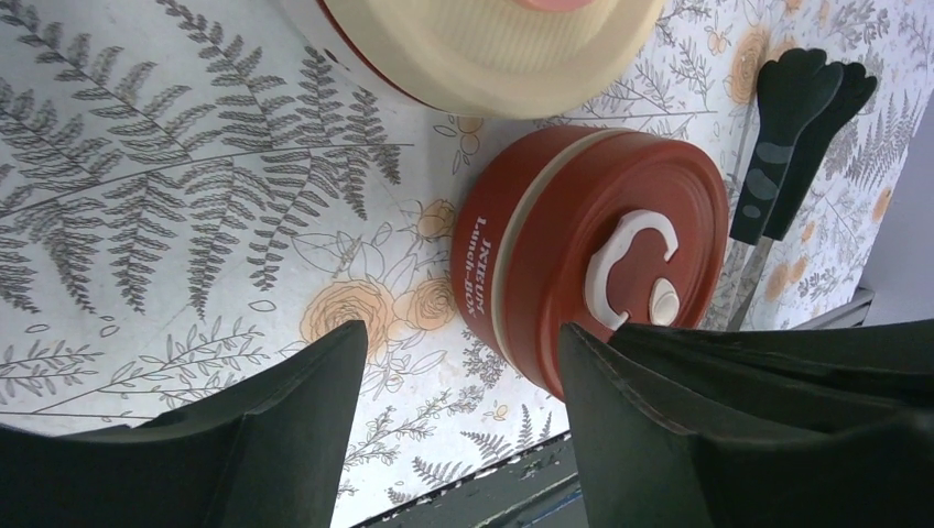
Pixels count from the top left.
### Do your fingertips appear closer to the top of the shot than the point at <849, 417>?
Yes.

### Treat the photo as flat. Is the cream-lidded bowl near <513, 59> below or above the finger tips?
In the photo, the cream-lidded bowl near <513, 59> is above the finger tips.

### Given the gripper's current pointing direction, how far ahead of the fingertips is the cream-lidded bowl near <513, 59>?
The cream-lidded bowl near <513, 59>: 45 millimetres.

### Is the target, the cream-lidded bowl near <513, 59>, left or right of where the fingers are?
Right, that's it.

